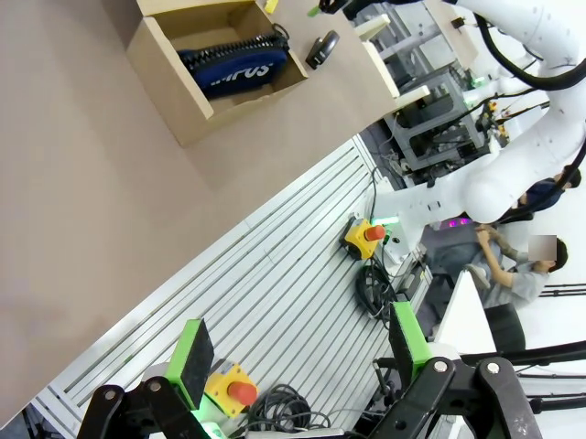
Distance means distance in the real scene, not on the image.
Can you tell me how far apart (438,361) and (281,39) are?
0.527 m

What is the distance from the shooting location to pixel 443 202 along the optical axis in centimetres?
79.7

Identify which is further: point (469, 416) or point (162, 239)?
point (162, 239)

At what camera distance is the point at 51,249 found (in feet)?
1.032

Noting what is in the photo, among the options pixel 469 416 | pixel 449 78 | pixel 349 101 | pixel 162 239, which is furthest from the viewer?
pixel 449 78

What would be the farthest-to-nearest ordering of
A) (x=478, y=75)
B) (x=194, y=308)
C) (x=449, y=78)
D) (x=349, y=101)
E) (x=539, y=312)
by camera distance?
(x=478, y=75) → (x=539, y=312) → (x=449, y=78) → (x=349, y=101) → (x=194, y=308)

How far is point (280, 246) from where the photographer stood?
723mm

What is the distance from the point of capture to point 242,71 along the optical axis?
45.7 cm

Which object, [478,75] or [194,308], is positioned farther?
[478,75]

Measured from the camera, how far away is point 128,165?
0.399 m

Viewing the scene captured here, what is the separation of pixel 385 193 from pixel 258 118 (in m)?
0.525

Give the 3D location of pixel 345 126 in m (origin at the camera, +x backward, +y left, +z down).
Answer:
(-0.739, -0.120, -0.226)

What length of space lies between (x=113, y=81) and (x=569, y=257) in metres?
3.419

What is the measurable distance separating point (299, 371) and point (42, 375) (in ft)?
1.748

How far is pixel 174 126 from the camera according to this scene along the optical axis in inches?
17.31

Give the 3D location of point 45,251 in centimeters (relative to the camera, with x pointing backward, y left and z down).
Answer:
(-30.9, 28.7, 3.1)

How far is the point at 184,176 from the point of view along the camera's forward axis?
1.487ft

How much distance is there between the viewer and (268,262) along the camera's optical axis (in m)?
0.695

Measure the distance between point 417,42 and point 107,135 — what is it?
2.342 metres

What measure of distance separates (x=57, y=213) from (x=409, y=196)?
32.18 inches

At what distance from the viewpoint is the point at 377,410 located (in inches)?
32.75

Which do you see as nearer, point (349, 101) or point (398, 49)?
point (349, 101)

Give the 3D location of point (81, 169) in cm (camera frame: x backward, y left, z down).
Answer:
(-35.3, 26.5, -6.9)
